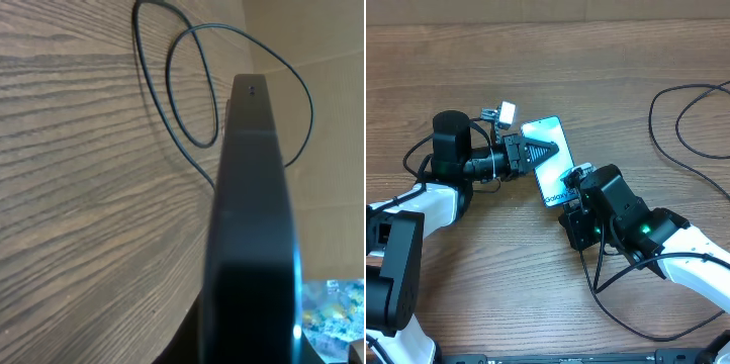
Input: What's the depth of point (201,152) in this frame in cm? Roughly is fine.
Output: 44 cm
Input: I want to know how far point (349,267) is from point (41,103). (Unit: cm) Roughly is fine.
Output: 89 cm
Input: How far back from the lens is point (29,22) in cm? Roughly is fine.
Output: 22 cm
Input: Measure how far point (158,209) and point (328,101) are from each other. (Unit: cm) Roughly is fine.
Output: 66 cm
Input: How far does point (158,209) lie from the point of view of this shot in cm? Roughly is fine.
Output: 32 cm
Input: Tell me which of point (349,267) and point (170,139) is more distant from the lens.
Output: Point (349,267)
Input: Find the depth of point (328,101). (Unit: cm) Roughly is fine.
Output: 80 cm
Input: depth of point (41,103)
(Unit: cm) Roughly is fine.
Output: 22 cm
